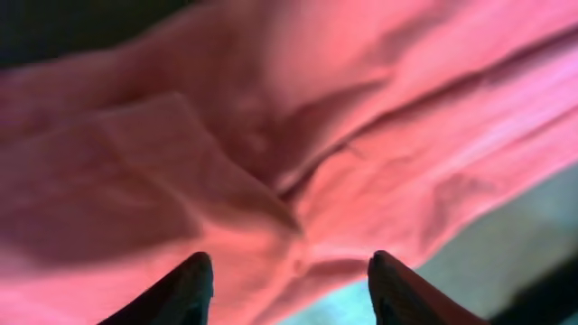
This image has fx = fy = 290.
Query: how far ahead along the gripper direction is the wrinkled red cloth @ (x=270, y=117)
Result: approximately 6.0 cm
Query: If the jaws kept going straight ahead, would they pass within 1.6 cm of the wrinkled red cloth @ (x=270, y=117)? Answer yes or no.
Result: no
